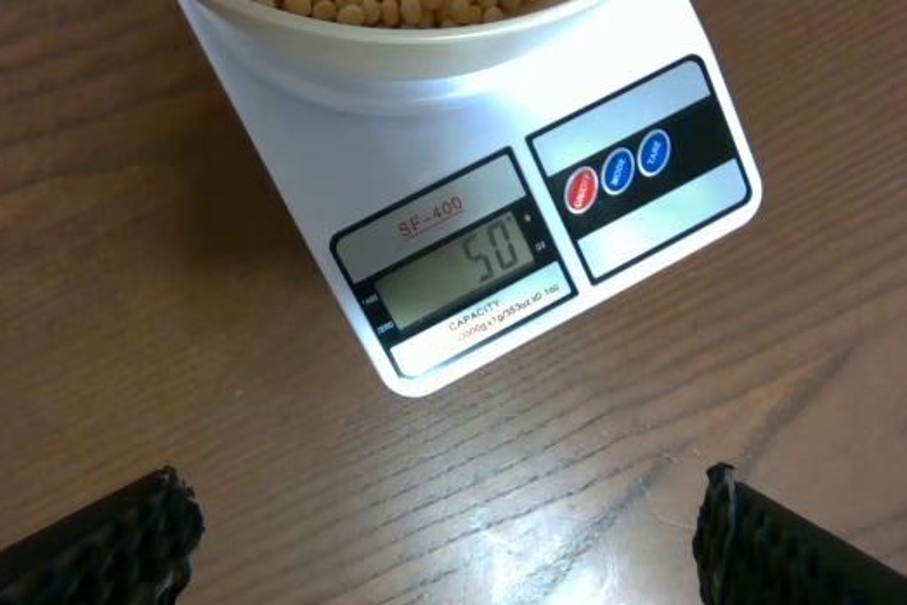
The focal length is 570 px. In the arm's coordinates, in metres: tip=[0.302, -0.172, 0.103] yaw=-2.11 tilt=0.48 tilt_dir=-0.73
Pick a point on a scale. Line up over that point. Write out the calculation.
Scale: pixel (500, 189)
Spot straight below the gripper: (417, 410)
Error right in the image: about 0.026 m
Error up in the image: about 0.076 m
Image right, in the arm's axes = (cos(yaw), sin(yaw)) = (cos(-2.11), sin(-2.11)) = (-0.513, -0.858)
Image up, in the arm's axes = (-sin(yaw), cos(yaw)) = (0.858, -0.513)
Move = error right * image right + error up * image up = 0.026 * (-0.513, -0.858) + 0.076 * (0.858, -0.513) = (0.052, -0.061) m
New position = tip + move = (0.302, -0.172) + (0.052, -0.061) = (0.354, -0.233) m
Length of the move = sqrt(0.052^2 + (-0.061)^2) = 0.080 m
Lined up before moving (within 0.02 m)? 0.080 >= 0.02, so no
